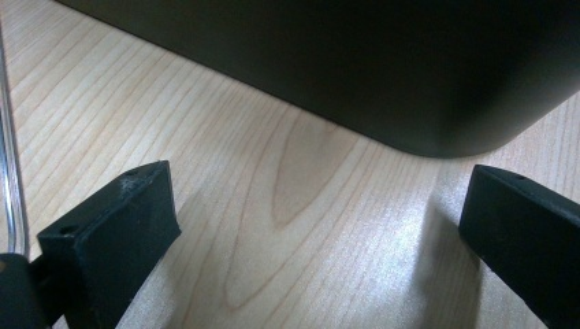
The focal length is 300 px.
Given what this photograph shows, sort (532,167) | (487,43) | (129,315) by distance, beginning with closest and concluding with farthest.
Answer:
(487,43) < (129,315) < (532,167)

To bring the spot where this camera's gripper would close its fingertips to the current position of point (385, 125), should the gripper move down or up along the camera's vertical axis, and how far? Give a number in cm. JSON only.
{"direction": "up", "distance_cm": 2.1}

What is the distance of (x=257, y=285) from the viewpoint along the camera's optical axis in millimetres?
89

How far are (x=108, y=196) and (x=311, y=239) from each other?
0.058 meters

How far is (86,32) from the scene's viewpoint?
13.2 centimetres

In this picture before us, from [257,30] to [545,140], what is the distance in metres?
0.112

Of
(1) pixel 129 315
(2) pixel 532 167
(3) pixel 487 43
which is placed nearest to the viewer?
(3) pixel 487 43

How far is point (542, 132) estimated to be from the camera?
11.2 cm

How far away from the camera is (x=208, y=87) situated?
0.392ft

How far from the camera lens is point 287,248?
9.4 cm

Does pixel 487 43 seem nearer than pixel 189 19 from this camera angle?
Yes

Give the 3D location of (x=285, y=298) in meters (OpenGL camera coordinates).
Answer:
(-0.001, -0.039, -0.088)

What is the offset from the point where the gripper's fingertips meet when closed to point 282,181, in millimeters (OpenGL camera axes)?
(-12, 2, 11)

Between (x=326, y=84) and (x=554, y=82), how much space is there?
5.8 centimetres

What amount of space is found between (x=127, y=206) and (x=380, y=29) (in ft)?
0.232

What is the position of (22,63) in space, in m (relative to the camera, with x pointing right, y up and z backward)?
(-0.113, 0.043, -0.124)

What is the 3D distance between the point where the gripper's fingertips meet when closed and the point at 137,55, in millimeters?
93

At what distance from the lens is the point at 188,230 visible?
0.313 feet

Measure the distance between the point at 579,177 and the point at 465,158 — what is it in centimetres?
3.9

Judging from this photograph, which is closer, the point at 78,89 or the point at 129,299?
the point at 129,299

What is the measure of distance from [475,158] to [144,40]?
0.471ft

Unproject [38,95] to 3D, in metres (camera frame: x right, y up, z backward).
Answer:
(-0.100, 0.028, -0.117)

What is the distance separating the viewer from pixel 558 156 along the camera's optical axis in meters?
0.108

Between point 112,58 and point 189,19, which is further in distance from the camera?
point 112,58

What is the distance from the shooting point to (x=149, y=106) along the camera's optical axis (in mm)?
115

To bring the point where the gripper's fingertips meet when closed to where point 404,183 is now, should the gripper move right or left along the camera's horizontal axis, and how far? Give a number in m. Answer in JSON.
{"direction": "right", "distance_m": 0.030}

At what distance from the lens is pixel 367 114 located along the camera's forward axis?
0.098 meters
